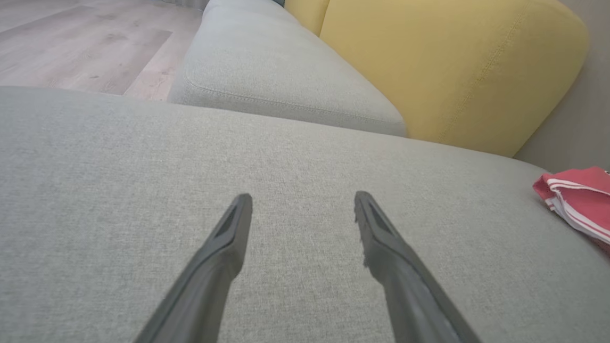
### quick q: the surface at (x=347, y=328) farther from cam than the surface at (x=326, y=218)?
no

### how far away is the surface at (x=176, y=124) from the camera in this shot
11 inches

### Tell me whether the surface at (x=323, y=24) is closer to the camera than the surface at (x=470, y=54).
no

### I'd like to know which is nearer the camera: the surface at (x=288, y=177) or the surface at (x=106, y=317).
the surface at (x=106, y=317)

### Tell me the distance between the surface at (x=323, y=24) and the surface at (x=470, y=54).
40 inches

